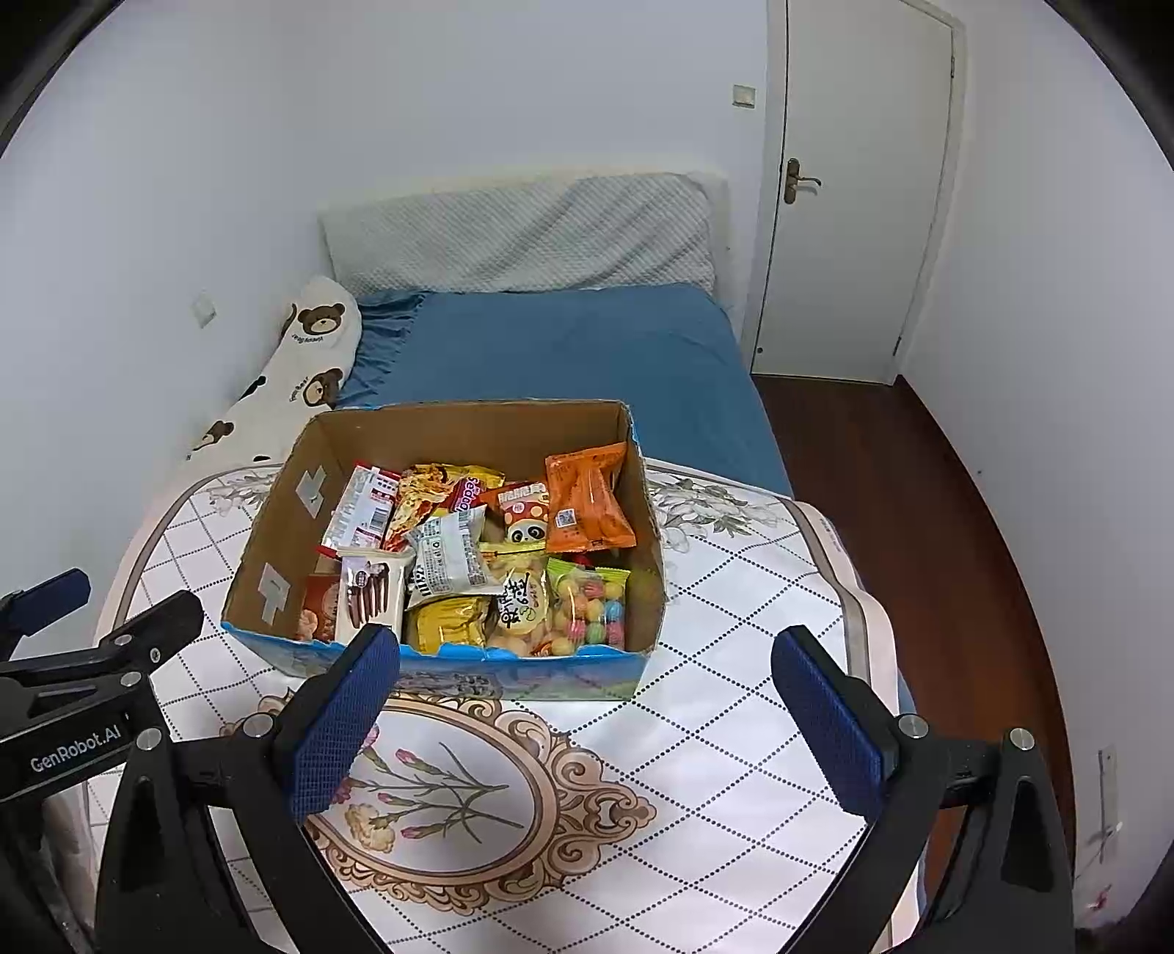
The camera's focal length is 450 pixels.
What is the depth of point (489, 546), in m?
0.398
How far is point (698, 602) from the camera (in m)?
0.399
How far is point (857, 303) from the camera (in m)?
1.675
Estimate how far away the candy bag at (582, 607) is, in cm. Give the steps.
Real size ~ 5.8 cm
Edges: (552, 606), (624, 610)
Apparent size = sqrt((624 - 552)**2 + (610 - 606)**2) = 72 px
Depth = focal length * real size / apparent size = 450 * 5.8 / 72 = 36.2 cm
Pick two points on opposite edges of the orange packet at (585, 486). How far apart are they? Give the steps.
Real size ~ 9.6 cm
Edges: (582, 450), (591, 551)
Apparent size = sqrt((591 - 582)**2 + (551 - 450)**2) = 101 px
